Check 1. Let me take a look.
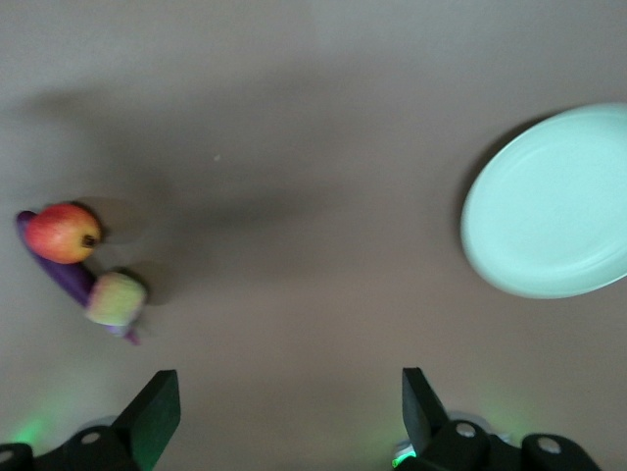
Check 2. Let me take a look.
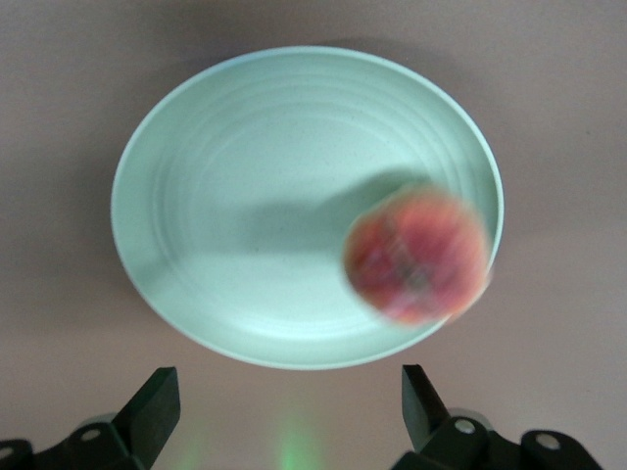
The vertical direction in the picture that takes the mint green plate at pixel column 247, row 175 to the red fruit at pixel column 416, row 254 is down.
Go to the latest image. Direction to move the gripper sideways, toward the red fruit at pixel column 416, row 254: right.
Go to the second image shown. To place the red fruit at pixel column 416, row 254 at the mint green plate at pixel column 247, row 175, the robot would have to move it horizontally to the left in the image.
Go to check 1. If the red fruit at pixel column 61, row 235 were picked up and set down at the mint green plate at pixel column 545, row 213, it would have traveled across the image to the right.
